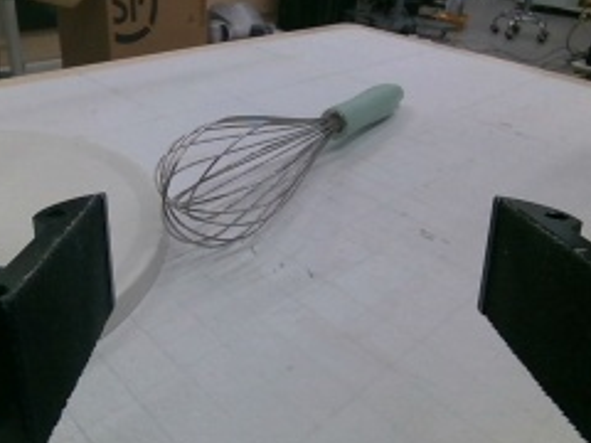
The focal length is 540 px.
How far is pixel (1, 15) from pixel (483, 146)?
[1] 1897 millimetres [2] 1140 millimetres
1
Distance from pixel (574, 92) to pixel (405, 111)?
[1] 206 millimetres [2] 103 millimetres
1
Okay, pixel (252, 436) versus pixel (1, 15): which one's closer to the camera?
[1] pixel (252, 436) [2] pixel (1, 15)
1
how far is it pixel (390, 20) to pixel (50, 399)
[1] 4029 millimetres [2] 8259 millimetres [3] 16931 millimetres
1
Can you tell if pixel (50, 399) is closer to the camera than pixel (483, 146)?
[1] No [2] Yes
2
How far away does pixel (574, 92) sit from the point where this was shot?
[1] 539 millimetres [2] 911 millimetres
1
Estimate the distance from the camera to pixel (405, 111).
[1] 102 millimetres [2] 49 millimetres [3] 447 millimetres [4] 214 millimetres
3
Pixel (390, 20) is how far from the camera?
[1] 5729 millimetres [2] 3774 millimetres
2
